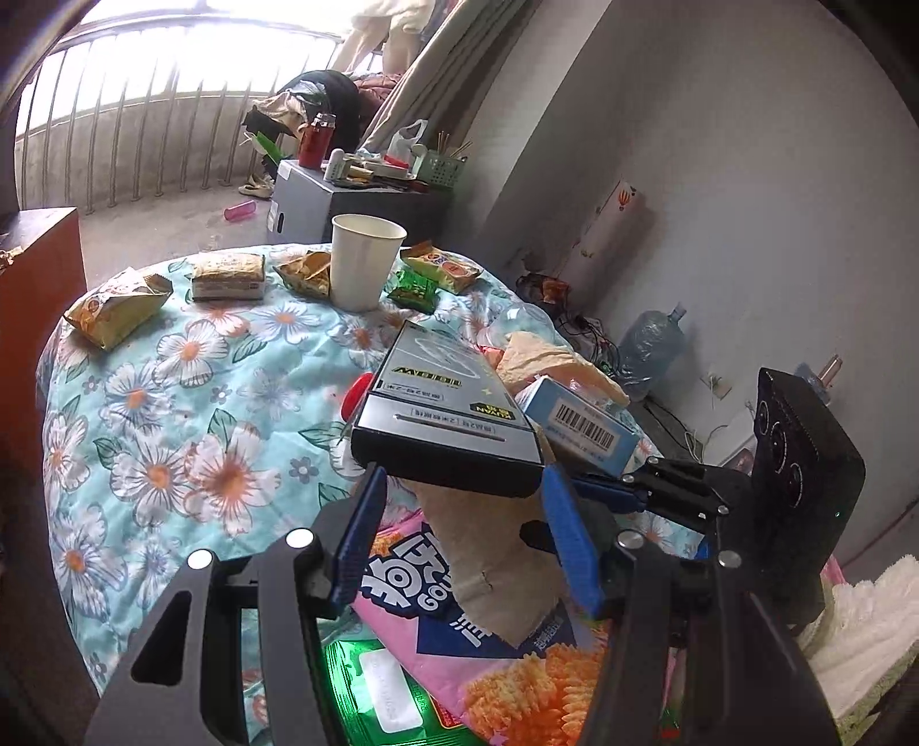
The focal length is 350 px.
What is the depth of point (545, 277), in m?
1.501
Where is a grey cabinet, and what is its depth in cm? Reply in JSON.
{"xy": [344, 204], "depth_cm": 86.4}
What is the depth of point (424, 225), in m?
1.221
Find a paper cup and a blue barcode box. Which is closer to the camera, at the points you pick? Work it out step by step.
Paper cup: at (365, 261), depth ≈ 29.7 cm
Blue barcode box: at (580, 422), depth ≈ 18.9 cm
Depths: 18.9 < 29.7
Answer: blue barcode box
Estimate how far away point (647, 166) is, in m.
1.294
